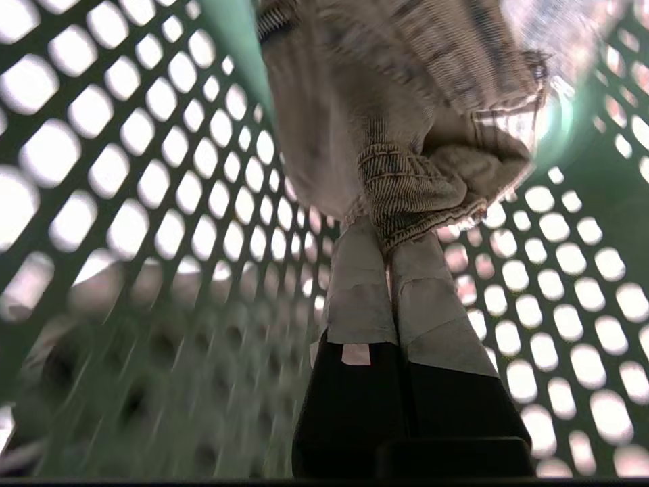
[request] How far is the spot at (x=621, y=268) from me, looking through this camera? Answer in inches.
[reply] 9.9
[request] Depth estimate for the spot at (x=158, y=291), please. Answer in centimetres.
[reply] 19.2
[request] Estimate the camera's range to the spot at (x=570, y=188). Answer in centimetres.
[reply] 29.9
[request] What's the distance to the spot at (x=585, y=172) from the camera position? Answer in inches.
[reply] 11.6
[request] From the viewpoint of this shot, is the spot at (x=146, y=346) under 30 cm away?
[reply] yes
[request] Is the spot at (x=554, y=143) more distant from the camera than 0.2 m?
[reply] yes
